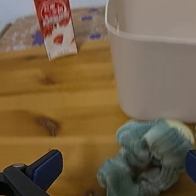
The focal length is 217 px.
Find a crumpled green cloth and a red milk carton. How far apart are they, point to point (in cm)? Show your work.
Crumpled green cloth: at (144, 166), depth ≈ 18.3 cm
Red milk carton: at (55, 23), depth ≈ 32.2 cm
Offset across the image ≈ 22.5 cm
Depth offset = 32.2 - 18.3 = 13.9 cm
Total distance = √(offset across the image² + depth offset²) = √(22.5² + 13.9²) = 26.4 cm
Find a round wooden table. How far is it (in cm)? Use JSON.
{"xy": [15, 91], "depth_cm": 30.8}
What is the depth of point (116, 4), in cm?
27.9
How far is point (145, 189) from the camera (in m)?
0.178
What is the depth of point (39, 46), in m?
0.404
